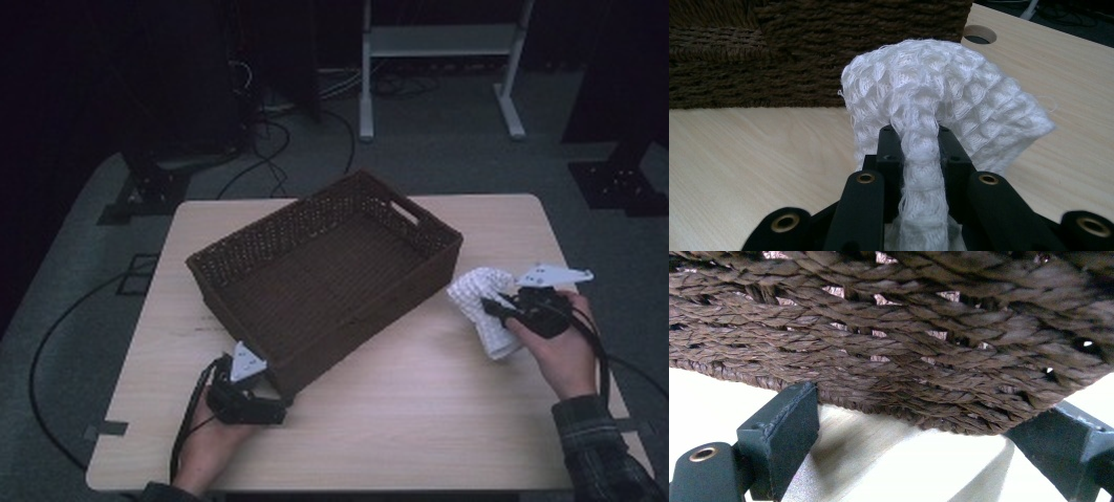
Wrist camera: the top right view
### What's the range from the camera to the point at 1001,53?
302 mm, roughly.

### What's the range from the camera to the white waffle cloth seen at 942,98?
97 mm, roughly.

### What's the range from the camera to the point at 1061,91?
262 mm, roughly.

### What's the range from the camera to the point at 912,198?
74 mm, roughly.

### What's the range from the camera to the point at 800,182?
190 mm, roughly.

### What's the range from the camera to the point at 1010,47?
312 mm, roughly.

